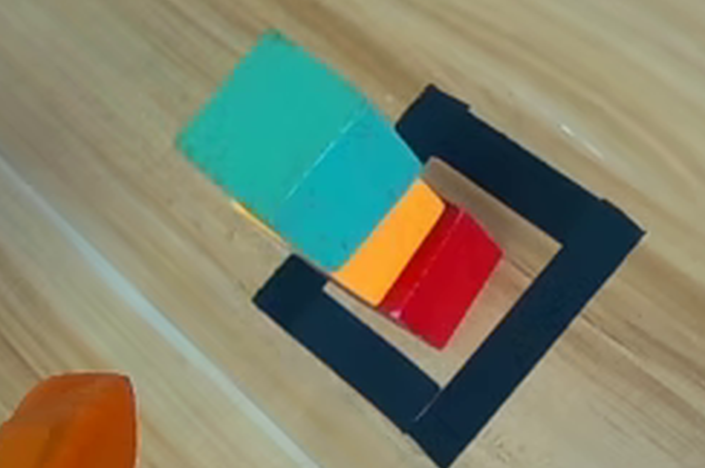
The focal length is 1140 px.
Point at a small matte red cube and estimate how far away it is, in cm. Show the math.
Location: (429, 301)
Opposite edges: (410, 328), (478, 227)
Size in the image = sqrt((478 - 410)^2 + (328 - 227)^2) = 122 px
Real size ≈ 3.9 cm
Distance = focal length * real size / size in the image = 1140 * 3.9 / 122 = 36.4 cm
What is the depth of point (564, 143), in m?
0.390
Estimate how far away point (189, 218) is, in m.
0.439
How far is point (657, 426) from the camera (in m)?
0.351
